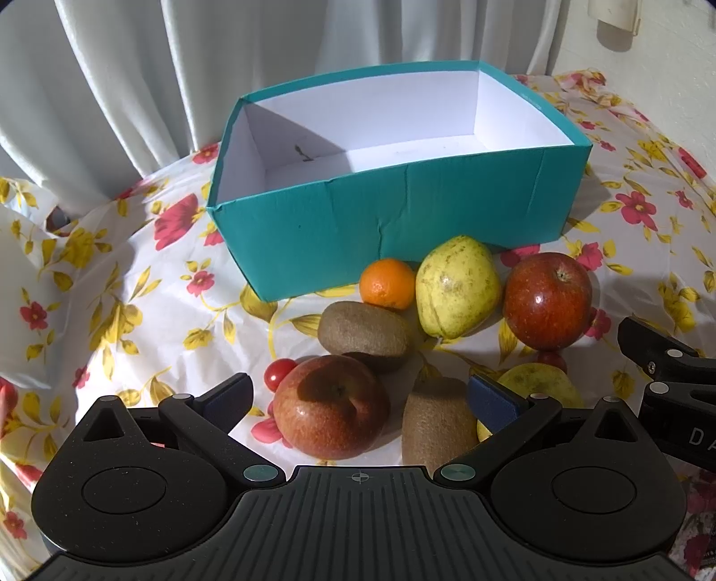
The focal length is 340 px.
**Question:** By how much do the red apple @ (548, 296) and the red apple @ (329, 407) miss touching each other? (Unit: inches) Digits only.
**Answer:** 3.9

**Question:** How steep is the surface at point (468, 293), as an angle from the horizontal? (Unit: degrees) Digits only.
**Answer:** 40

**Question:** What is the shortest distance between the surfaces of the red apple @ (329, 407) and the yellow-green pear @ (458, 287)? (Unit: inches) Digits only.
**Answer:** 2.0

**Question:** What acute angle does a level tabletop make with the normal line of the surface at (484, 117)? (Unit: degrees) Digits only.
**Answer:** 1

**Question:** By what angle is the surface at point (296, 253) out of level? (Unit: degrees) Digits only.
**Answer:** 90

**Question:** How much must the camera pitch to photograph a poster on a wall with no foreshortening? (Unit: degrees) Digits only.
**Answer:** 55

